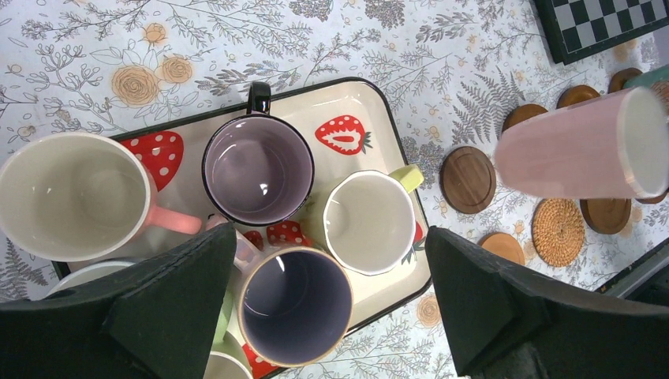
**Question:** teleop check: sideways distance from claw to the tray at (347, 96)?
**Answer:** right 1.5 centimetres

**Question:** teleop check: sideways distance from claw to the pink cup at (77, 185)?
**Answer:** left 21.9 centimetres

**Question:** teleop check: sideways distance from claw to the purple mug at (259, 158)?
**Answer:** left 7.8 centimetres

**Question:** Along the gripper's pointing direction, would the pink cup at (77, 185) lie beyond a 20 centimetres advance? Yes or no?
**Answer:** no

